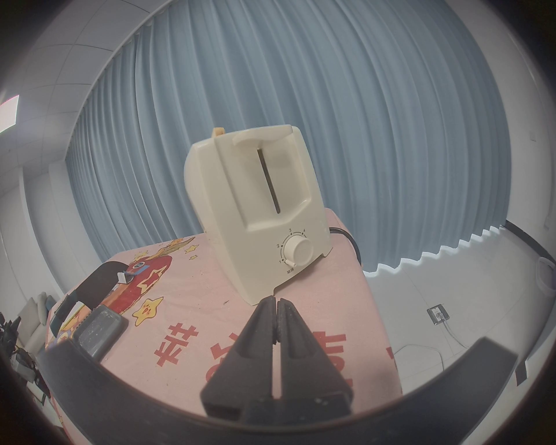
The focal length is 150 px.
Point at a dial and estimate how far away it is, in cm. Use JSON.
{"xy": [298, 248], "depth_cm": 13.6}
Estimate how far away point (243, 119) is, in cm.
67.5
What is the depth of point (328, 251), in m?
0.188
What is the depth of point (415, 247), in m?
0.845
